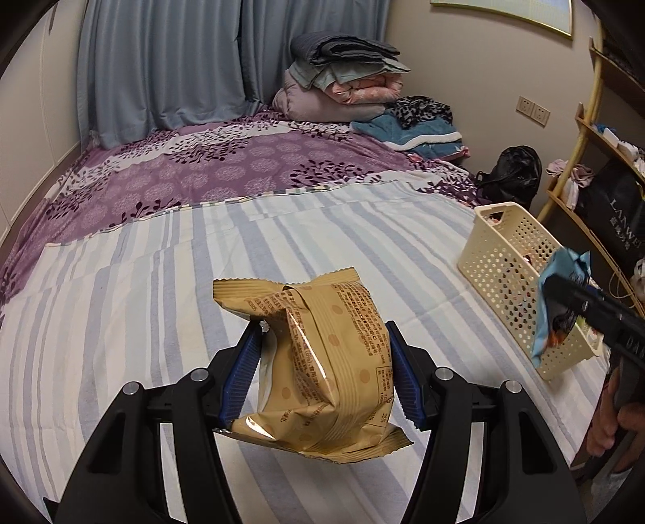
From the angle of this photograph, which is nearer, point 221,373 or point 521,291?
point 221,373

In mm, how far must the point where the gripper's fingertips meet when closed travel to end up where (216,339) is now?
168

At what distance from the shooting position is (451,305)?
305 mm

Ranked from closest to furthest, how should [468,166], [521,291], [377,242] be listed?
[521,291]
[377,242]
[468,166]

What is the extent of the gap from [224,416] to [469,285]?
1.248ft

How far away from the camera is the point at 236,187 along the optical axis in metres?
0.625

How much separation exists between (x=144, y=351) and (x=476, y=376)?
386mm

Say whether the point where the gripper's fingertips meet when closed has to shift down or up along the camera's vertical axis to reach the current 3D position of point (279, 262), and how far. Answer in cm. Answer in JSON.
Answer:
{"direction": "up", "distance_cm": 3.7}

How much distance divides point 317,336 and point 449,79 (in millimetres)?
1546

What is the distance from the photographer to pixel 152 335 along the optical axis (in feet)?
0.768

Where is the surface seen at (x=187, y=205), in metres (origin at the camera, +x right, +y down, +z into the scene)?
(-0.326, -0.144, 0.538)

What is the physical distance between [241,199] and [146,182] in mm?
368

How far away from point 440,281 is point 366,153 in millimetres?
733

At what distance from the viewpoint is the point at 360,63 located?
92.1 cm

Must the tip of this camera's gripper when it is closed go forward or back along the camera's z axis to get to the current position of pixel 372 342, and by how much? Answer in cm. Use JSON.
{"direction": "back", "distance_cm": 3.9}

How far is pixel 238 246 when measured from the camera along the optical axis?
1.198 feet

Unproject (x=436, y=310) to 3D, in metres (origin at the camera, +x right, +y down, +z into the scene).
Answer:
(0.154, 0.061, 0.298)

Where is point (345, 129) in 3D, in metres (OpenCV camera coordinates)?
(0.132, -0.678, 1.122)

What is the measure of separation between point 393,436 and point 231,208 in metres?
0.556

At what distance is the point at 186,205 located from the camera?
0.534 meters

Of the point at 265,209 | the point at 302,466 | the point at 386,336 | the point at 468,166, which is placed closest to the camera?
the point at 386,336

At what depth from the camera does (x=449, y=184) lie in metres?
0.878

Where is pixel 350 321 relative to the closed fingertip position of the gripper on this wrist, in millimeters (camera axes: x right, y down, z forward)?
(12, -12, -34)

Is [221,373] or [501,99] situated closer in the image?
[221,373]

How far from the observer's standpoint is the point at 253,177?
678 mm

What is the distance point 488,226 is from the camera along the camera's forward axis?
10.93 inches

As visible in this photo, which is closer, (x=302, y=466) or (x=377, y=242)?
(x=302, y=466)
